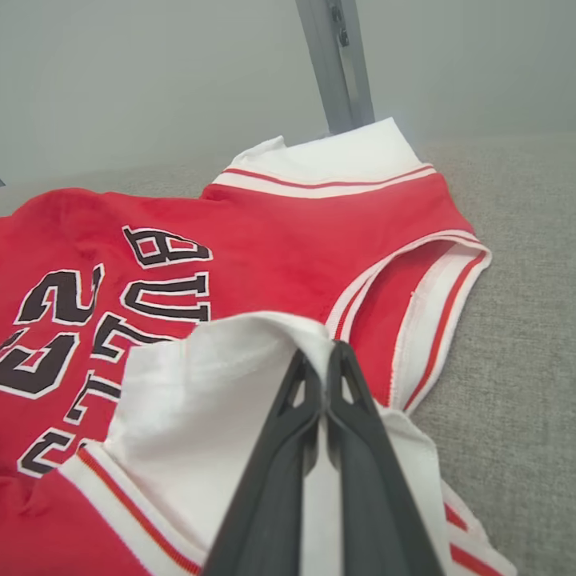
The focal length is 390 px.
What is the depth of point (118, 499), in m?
0.14
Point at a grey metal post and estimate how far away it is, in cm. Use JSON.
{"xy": [338, 63], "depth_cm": 52.7}
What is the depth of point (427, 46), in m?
0.47
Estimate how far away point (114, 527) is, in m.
0.13
